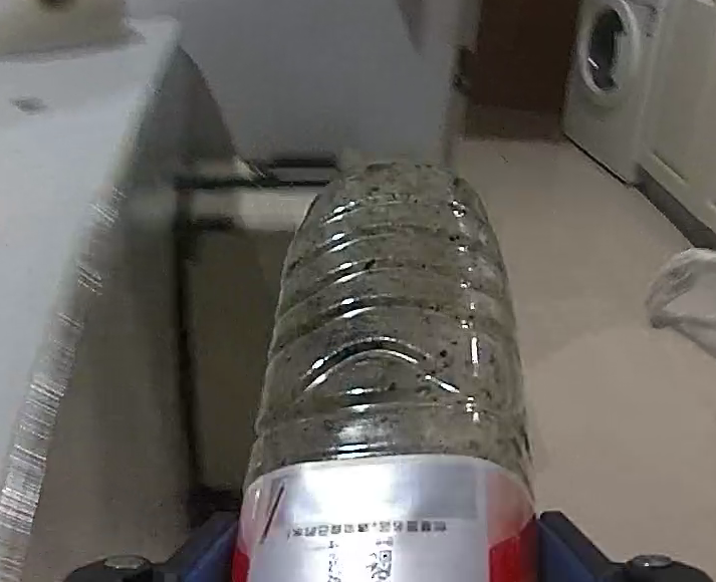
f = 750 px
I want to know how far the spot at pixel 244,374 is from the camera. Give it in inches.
The camera is 40.1 inches from the spot at pixel 244,374.

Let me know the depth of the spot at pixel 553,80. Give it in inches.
The camera is 125.3 inches from the spot at pixel 553,80.

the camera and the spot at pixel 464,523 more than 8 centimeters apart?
yes

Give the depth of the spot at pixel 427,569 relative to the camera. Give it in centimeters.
It's roughly 10.4 centimeters from the lens.

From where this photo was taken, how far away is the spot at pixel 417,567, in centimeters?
10.5 centimeters, roughly.

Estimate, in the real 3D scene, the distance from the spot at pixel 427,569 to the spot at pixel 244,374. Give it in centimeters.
I get 93.1 centimeters.

